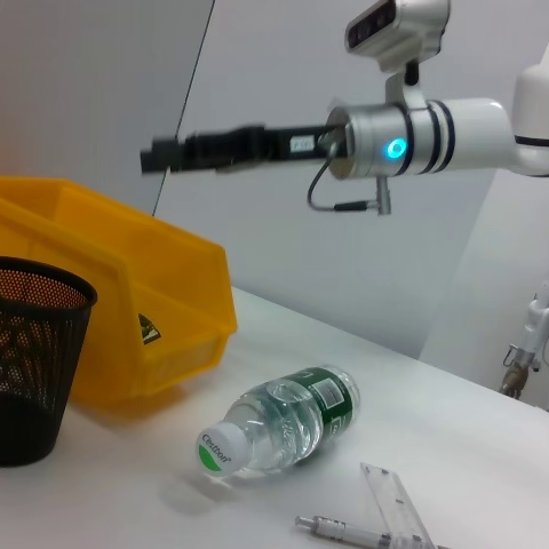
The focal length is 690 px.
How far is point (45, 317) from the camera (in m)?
0.390
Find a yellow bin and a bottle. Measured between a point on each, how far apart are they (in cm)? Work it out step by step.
Yellow bin: pixel (152, 271), depth ≈ 60.8 cm
Bottle: pixel (292, 414), depth ≈ 48.1 cm
Difference across the image ≈ 14.7 cm
Depth difference = 60.8 - 48.1 = 12.7 cm
Distance = √(difference across the image² + depth difference²) = √(14.7² + 12.7²) = 19.4 cm
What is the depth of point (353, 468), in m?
0.542
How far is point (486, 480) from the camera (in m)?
0.592
